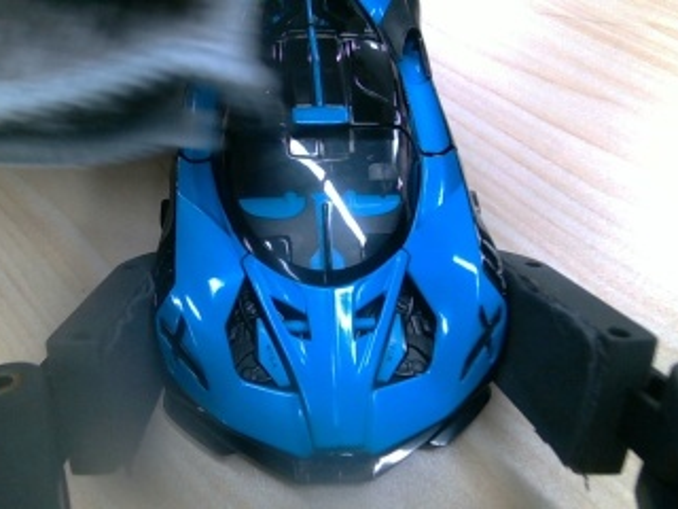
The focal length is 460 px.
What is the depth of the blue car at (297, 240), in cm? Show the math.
True span ≈ 5.8 cm
Endpoints: (162, 240), (490, 240)
Span in the image = 490 - 162 = 328 px
Depth = focal length * true span / span in the image = 460 * 5.8 / 328 = 8.1 cm
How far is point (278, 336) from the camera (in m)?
0.073
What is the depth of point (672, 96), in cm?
14.4
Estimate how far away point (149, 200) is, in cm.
12.6
